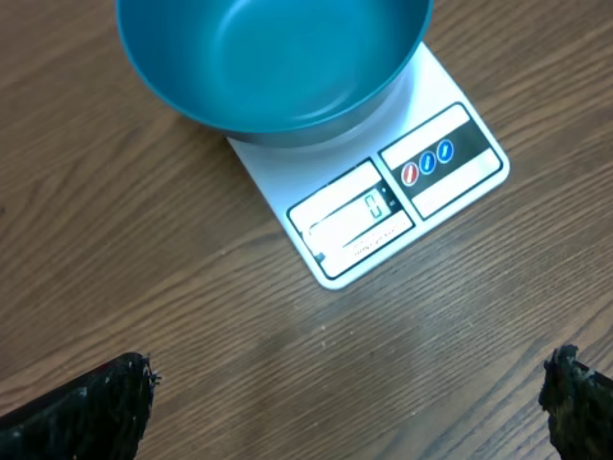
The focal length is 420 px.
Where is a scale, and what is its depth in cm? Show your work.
Position in the image: (365, 189)
Edges: (279, 218), (467, 99)
Apparent size = sqrt((467 - 279)**2 + (218 - 99)**2) = 222 px
Physical size ~ 15.0 cm
Depth = focal length * physical size / apparent size = 420 * 15.0 / 222 = 28.4 cm
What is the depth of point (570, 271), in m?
0.279
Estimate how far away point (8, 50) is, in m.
0.334
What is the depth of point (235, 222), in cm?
29.6
